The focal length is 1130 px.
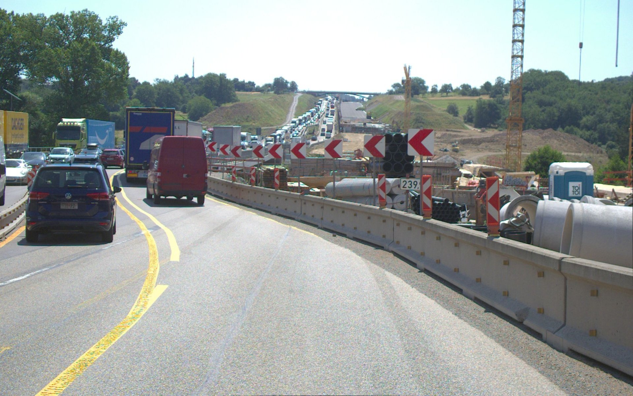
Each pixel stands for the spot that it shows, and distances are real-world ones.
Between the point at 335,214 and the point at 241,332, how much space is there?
18.7m

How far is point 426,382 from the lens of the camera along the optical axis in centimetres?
852

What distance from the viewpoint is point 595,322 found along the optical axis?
371 inches

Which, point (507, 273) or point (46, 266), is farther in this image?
point (46, 266)

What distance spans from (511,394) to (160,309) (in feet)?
18.1

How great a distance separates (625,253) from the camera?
15886 mm

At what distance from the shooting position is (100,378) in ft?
27.6

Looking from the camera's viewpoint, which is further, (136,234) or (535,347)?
(136,234)

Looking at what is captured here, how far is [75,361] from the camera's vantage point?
9.14m

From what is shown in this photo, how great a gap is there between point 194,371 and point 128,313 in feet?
11.6

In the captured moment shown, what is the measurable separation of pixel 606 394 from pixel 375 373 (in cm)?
178

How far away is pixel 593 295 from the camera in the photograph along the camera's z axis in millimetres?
9448

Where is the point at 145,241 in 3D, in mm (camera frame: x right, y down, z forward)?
(-3597, 995, 23999)

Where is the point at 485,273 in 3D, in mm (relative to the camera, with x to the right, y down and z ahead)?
(2111, 978, 13956)

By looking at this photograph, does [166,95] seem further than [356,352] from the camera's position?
Yes

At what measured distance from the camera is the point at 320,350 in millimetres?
9880

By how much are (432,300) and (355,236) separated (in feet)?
41.1

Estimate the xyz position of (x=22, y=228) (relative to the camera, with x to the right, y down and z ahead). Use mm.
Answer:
(-6973, 821, 26971)

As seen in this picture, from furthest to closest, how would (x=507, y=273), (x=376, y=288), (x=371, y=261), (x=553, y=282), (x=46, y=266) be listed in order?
(x=371, y=261)
(x=46, y=266)
(x=376, y=288)
(x=507, y=273)
(x=553, y=282)

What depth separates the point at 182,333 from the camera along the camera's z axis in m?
10.9

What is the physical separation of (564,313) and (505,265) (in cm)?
259

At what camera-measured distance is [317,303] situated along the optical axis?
13387 millimetres

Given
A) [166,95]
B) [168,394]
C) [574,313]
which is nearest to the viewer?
[168,394]
